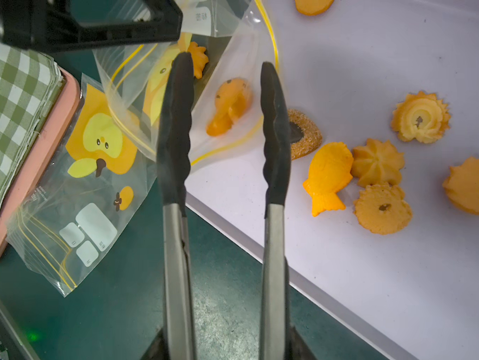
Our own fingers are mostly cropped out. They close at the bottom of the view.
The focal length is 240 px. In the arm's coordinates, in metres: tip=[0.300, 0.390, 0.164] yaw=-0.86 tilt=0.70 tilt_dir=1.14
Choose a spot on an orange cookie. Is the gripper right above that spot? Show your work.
Orange cookie: pixel (231, 105)
Where the gripper would land: (226, 342)
Gap right in the picture ≈ -0.040 m, after correcting for the viewing angle (in raw pixels, the point is right of the landing spot)
Gap up in the picture ≈ 0.178 m
Picture right, in the arm's axes = (cos(yaw), sin(yaw)) = (cos(-0.86), sin(-0.86)) = (0.652, -0.758)
Picture up, in the arm's axes = (-sin(yaw), cos(yaw)) = (0.758, 0.652)
Move = gap right × picture right + gap up × picture up = -0.040 × (0.652, -0.758) + 0.178 × (0.758, 0.652) = (0.109, 0.146) m
Goal = tip + move = (0.300, 0.390) + (0.109, 0.146) = (0.409, 0.536) m
Distance to move = √(0.109² + 0.146²) = 0.182 m
Lined up (within 0.02 m)? 0.182 ≥ 0.02, so no
